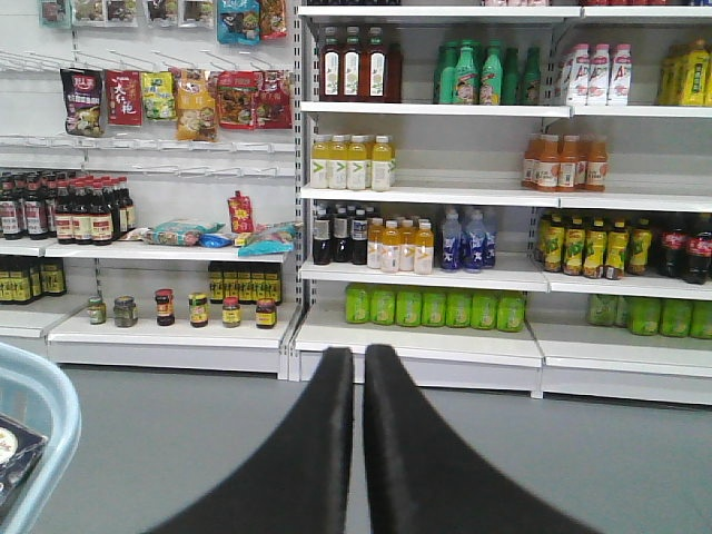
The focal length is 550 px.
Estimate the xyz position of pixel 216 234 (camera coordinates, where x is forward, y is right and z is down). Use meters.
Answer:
(2.081, -0.513, -0.057)

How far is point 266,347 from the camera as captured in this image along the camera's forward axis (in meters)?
1.99

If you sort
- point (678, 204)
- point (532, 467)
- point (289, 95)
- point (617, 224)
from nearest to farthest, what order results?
point (532, 467) → point (678, 204) → point (617, 224) → point (289, 95)

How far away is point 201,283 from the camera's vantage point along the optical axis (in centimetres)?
231.5

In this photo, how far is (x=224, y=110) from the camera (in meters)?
2.14

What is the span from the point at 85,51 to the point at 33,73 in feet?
0.79

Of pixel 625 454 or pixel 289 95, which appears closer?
pixel 625 454

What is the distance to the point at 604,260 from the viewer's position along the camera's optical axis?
1939mm

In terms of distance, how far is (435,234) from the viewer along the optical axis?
82.09 inches

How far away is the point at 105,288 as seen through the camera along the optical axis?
2366 mm

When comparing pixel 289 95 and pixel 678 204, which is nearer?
pixel 678 204

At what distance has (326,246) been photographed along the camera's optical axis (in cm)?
203.3

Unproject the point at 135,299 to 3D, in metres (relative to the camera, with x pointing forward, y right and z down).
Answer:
(2.353, -0.921, 0.215)

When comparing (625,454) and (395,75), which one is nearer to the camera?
(625,454)

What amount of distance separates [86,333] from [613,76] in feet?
6.71

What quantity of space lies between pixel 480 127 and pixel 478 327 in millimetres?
755

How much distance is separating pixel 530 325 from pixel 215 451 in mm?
1240

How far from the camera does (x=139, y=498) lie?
1454 millimetres

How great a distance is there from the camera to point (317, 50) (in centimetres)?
198.8

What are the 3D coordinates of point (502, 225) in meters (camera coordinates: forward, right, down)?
(2.166, 0.589, -0.094)

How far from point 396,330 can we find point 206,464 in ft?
2.69

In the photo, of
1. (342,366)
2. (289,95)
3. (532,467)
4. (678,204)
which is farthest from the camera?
(289,95)

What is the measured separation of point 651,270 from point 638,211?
0.726 ft
